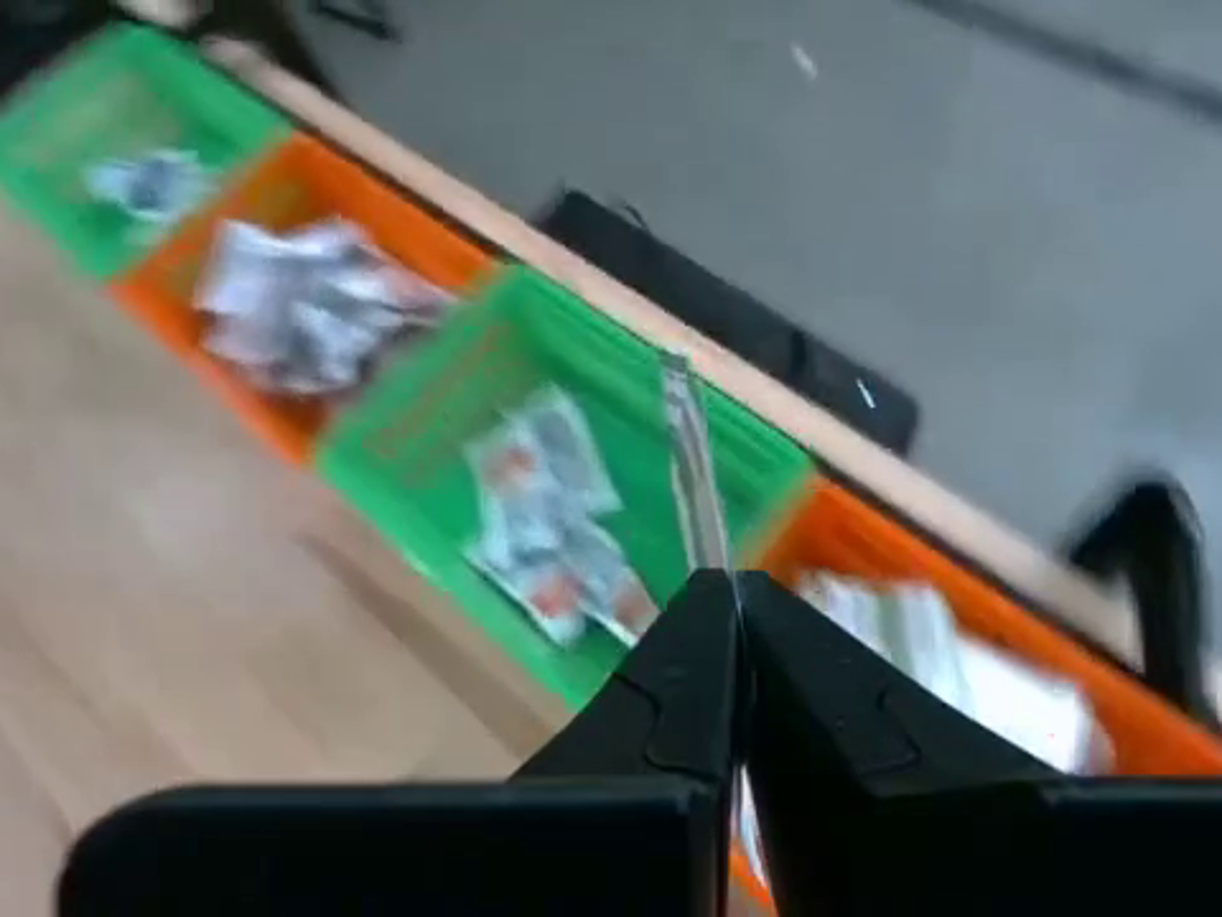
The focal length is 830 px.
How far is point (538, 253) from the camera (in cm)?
40.3
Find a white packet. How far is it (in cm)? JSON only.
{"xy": [553, 416], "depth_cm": 35.5}
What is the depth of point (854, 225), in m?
1.440
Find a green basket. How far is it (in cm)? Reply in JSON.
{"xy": [128, 100], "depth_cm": 45.8}
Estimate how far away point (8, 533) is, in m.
0.381
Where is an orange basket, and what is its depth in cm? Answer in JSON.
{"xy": [304, 187], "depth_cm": 40.1}
